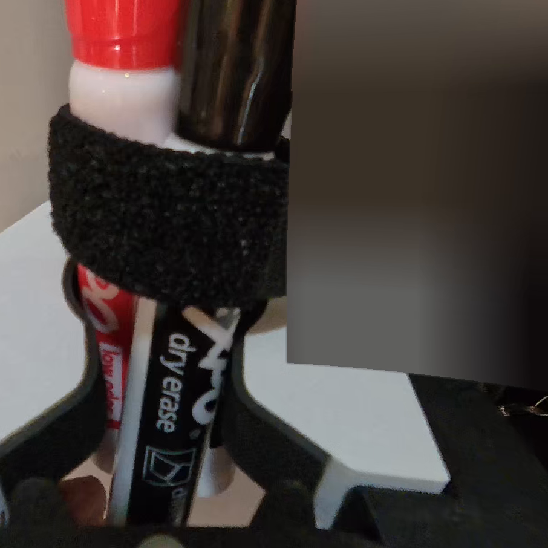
(1) How far off is pixel (65, 157) from pixel (534, 534)? [inches] A rough figure will do.
Solution: 3in
(2) So how far is pixel (368, 509) from pixel (58, 210)? [inches] A rough figure will do.
Solution: 2in
(3) Could you estimate how far pixel (58, 210) is from the camera? [inches] A rough figure will do.
Solution: 3in
(4) i need the depth for pixel (534, 534)
[inches] A rough figure will do.
Solution: 3in
